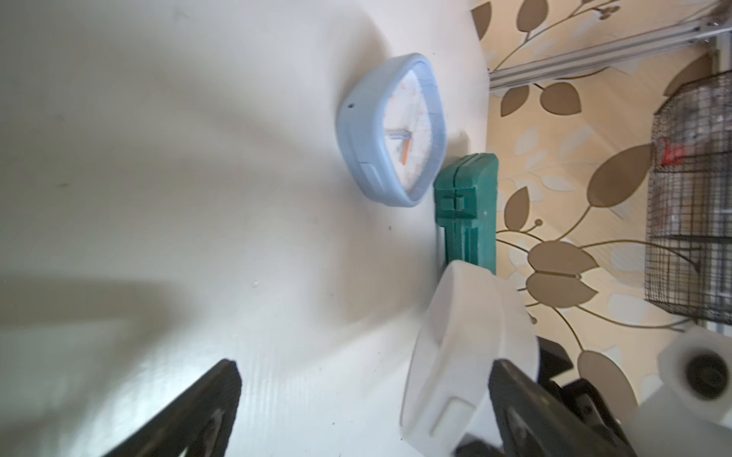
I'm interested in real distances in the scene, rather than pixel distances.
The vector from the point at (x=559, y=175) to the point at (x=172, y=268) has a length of 767 millimetres.
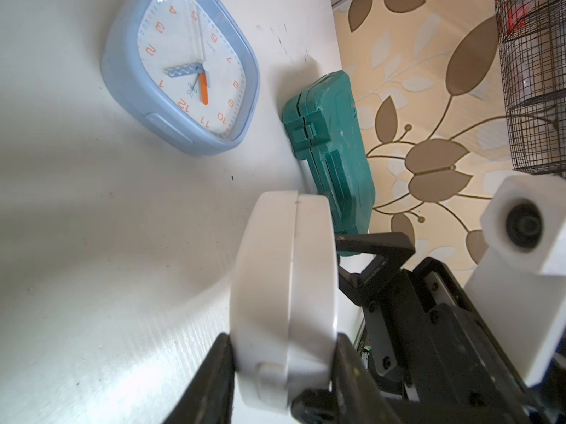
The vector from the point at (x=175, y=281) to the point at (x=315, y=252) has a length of 114 millimetres.
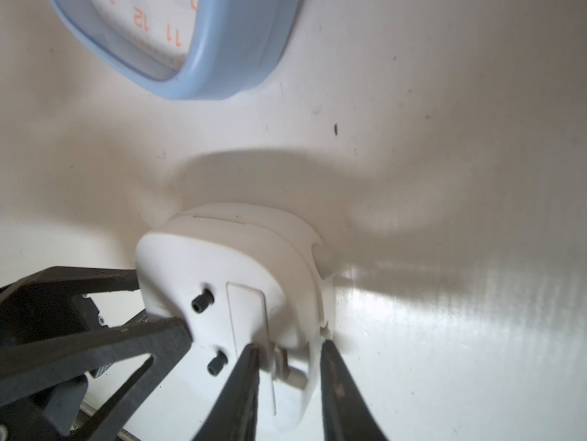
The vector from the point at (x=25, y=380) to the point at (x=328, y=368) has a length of 102 millimetres.
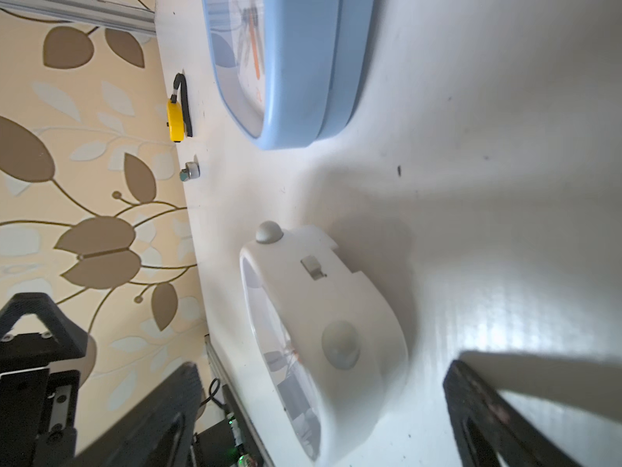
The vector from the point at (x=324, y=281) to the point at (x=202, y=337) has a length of 750 millimetres.
